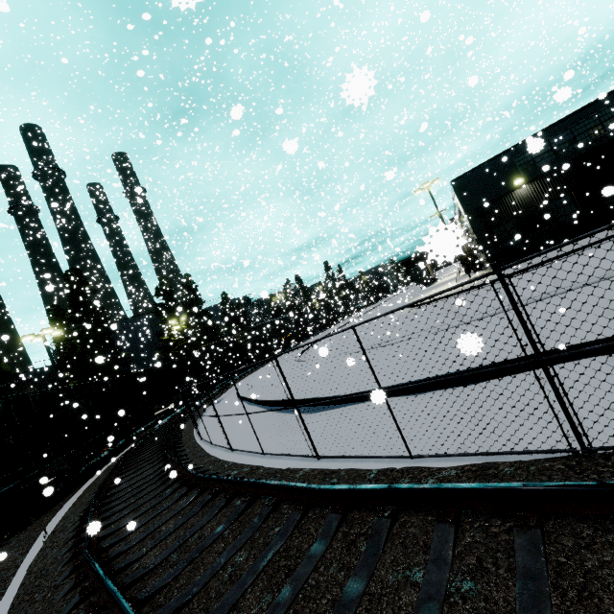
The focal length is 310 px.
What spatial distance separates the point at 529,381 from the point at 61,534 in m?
11.2

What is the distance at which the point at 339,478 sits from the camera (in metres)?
4.69

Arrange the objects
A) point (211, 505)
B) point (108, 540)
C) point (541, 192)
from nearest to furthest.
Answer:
point (211, 505)
point (108, 540)
point (541, 192)

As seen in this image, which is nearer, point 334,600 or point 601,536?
point 601,536

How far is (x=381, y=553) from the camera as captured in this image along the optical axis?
2.91 meters

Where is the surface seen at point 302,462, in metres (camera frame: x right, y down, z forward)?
(-0.08, 3.00, 5.91)

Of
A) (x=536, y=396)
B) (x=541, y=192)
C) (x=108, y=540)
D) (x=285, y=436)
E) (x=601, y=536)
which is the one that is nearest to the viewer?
(x=601, y=536)

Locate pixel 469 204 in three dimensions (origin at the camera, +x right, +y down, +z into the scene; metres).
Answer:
(12.40, -7.79, 23.41)

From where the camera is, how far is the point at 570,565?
212 centimetres

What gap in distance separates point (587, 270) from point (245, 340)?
112ft

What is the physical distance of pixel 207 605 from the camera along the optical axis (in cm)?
324

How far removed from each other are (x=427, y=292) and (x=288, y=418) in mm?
29635

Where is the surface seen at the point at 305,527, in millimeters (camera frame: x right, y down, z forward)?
(-18, 2715, 3785)

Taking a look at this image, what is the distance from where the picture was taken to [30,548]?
8008 mm

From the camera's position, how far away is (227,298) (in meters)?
57.9

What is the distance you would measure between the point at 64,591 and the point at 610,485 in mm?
7141

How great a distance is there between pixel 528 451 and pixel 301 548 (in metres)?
2.78

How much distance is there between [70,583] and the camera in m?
4.81

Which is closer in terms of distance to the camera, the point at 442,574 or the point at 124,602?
the point at 442,574

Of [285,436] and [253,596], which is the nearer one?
[253,596]

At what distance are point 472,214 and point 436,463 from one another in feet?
78.8

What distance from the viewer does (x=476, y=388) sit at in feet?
19.0

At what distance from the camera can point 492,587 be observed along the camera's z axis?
2211 millimetres
